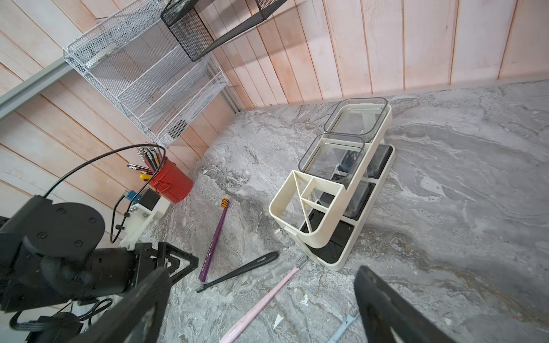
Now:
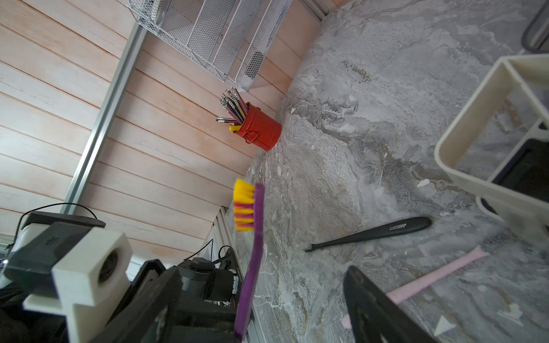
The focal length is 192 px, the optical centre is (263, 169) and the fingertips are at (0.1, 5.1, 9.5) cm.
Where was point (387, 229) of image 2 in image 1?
[256, 262]
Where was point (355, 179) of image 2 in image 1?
[242, 228]
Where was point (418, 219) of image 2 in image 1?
[272, 253]
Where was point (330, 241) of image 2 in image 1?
[219, 279]
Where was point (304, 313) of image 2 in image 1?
out of view
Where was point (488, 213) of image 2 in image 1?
[298, 245]
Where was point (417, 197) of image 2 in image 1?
[274, 239]
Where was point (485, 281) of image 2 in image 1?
[297, 285]
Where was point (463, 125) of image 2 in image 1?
[282, 196]
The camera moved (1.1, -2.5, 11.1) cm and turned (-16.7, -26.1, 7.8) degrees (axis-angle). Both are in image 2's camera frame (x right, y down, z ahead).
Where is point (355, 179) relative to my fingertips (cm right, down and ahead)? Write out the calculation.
Match in image 1: (242, 228)
Lens distortion: small
With the camera's turn undone = (242, 228) rotated by (16.7, 26.1, -7.8) degrees = (336, 167)
Parallax in x = 336 - 355 = -19 px
Pixels from centre = 336 - 263 = 73 px
Depth = (focal length * move right - pixels from centre * move ahead) / parallax = (192 * 1.1 - 73 * 11.1) / (-19) = (211.2 - 810.3) / (-19) = -599.1 / (-19) = 31.5 cm
Right of the camera: about 15.2 cm
Down from the camera: about 1.5 cm
Offset = (right, down, depth) - fingertips = (15.2, 1.5, 31.5) - (0.1, 5.1, 9.5) = (15.1, -3.6, 22.0) cm
Between the fingers? no
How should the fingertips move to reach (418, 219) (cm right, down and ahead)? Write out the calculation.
Match in image 1: (272, 253)
Lens distortion: small
With the camera's turn undone = (272, 253) rotated by (16.7, 26.1, -7.8) degrees = (373, 190)
Parallax in x = 373 - 418 = -45 px
Pixels from centre = 373 - 263 = 110 px
Depth = (focal length * move right - pixels from centre * move ahead) / parallax = (192 * 1.1 - 110 * 11.1) / (-45) = (211.2 - 1221) / (-45) = -1009.8 / (-45) = 22.4 cm
Right of the camera: about 18.2 cm
Down from the camera: about 5.4 cm
Offset = (right, down, depth) - fingertips = (18.2, 5.4, 22.4) - (0.1, 5.1, 9.5) = (18.1, 0.3, 12.9) cm
Between the fingers? no
